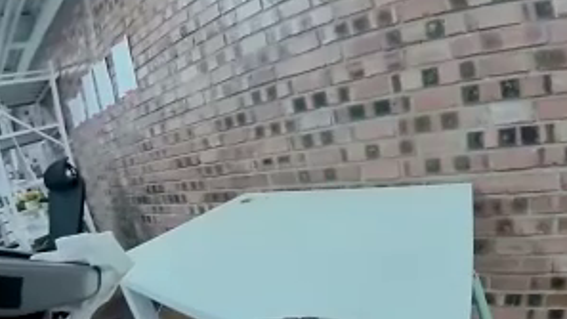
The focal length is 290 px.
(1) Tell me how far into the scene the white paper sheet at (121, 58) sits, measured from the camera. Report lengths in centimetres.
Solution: 138.9 cm
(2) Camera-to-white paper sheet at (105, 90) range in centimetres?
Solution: 156.8 cm
